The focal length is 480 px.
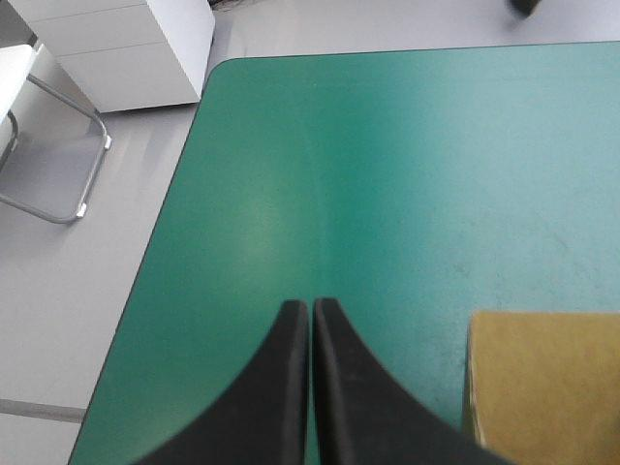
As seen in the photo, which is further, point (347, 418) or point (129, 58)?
point (129, 58)

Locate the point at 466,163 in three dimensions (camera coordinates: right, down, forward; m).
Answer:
(0.160, -0.046, 0.481)

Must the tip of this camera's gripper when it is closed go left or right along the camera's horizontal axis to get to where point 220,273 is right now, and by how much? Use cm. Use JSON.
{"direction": "left", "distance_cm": 8.6}

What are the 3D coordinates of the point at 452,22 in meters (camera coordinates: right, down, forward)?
(0.562, -0.715, 1.853)

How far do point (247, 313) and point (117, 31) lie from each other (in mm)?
1554

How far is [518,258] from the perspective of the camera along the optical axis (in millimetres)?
420

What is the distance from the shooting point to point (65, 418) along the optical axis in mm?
1428

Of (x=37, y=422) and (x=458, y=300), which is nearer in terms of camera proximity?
(x=458, y=300)

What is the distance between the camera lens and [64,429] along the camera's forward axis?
141.2 centimetres

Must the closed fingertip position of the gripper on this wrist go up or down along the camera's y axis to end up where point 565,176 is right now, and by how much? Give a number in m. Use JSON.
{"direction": "up", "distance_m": 0.061}

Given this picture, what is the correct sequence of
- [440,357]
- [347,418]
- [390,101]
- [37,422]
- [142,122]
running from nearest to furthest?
[347,418] < [440,357] < [390,101] < [37,422] < [142,122]

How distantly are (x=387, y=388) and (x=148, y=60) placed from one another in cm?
190.1

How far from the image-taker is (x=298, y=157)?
20.71 inches

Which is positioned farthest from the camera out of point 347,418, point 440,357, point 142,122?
point 142,122

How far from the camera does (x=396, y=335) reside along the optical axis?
408 mm

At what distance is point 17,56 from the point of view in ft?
5.504

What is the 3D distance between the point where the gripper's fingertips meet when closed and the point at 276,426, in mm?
54

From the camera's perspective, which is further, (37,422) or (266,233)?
(37,422)

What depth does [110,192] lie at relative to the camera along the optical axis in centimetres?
186.0

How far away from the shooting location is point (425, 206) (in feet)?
1.523

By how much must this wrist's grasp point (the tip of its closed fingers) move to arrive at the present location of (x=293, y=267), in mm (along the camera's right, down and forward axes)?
(-14, 25, 339)

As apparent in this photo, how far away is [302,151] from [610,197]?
0.297m

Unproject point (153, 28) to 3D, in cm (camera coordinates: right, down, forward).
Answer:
(-52.8, -62.4, 166.9)

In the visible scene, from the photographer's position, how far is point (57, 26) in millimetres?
1684

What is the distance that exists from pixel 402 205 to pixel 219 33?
1.884 meters

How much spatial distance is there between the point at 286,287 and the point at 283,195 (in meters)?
0.104

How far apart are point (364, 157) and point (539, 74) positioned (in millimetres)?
209
